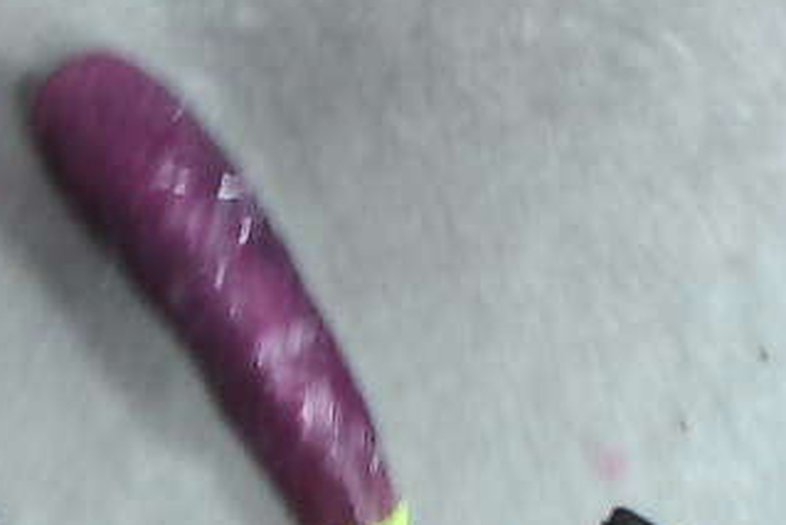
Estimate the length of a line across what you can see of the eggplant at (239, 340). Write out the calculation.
True span: about 3.5 cm
Edges: (198, 369), (307, 293)
Span in pixels = sqrt((307 - 198)^2 + (369 - 293)^2) = 133 px
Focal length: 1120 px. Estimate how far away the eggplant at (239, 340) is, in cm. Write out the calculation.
Distance = focal length * true span / span in pixels = 1120 * 3.5 / 133 = 29.5 cm
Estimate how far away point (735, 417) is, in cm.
40.4
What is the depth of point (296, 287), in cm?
29.8
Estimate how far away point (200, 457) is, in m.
0.31
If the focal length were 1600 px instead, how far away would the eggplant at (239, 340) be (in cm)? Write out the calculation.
Distance = focal length * true span / span in pixels = 1600 * 3.5 / 133 = 42.1 cm
